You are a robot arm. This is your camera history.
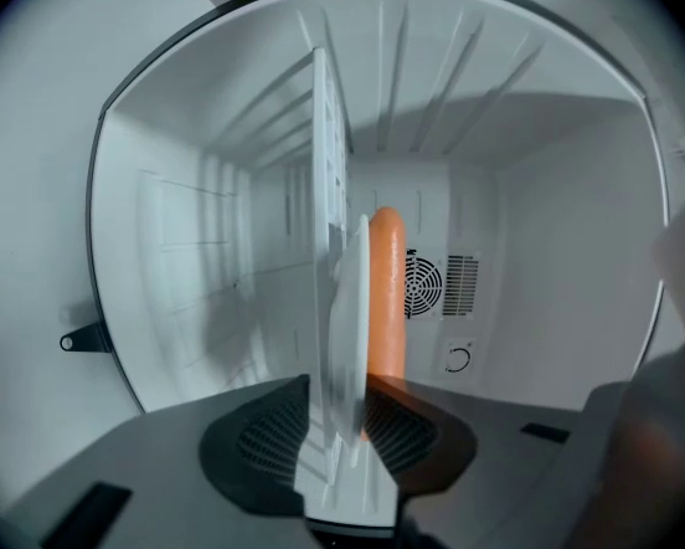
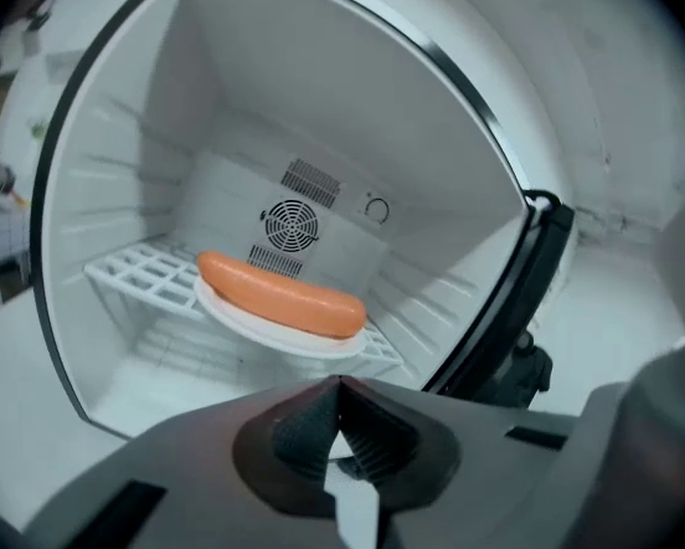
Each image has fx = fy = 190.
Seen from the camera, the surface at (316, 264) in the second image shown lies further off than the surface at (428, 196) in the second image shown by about 5.8 cm.
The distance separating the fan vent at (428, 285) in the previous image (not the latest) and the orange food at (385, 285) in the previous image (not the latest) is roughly 16.7 cm.
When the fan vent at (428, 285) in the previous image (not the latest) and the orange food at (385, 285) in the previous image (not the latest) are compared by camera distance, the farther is the fan vent.
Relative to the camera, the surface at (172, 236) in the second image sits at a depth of 22.1 cm.
